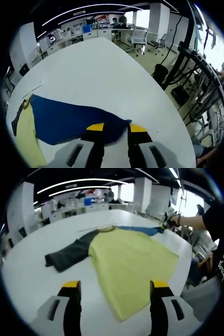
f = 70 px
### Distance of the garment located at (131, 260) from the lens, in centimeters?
24.8 cm.

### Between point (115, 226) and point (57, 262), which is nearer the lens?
Point (57, 262).

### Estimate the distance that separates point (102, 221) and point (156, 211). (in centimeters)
478.2 cm.

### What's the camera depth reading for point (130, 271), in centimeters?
21.6 cm.

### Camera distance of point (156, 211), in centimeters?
374.7 cm.

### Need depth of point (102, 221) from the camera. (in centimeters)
56.4 cm.

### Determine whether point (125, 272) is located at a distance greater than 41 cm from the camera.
No.

